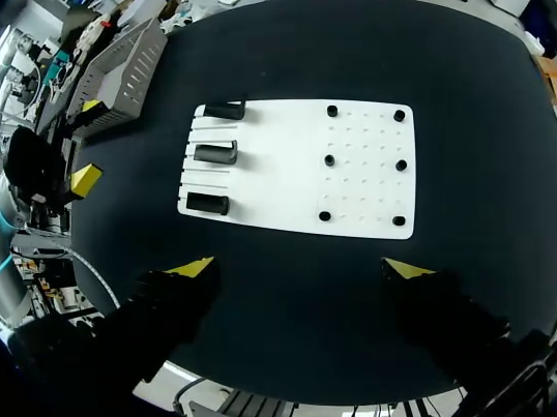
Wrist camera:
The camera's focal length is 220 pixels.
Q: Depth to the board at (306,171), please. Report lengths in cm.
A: Maybe 24.3 cm.
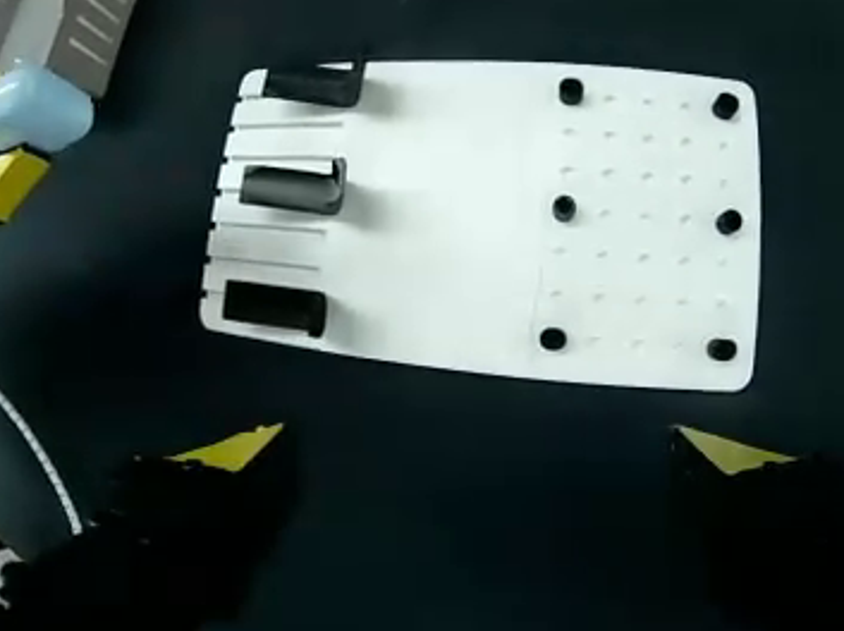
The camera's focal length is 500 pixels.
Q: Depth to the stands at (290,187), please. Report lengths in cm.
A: Maybe 23.3 cm.
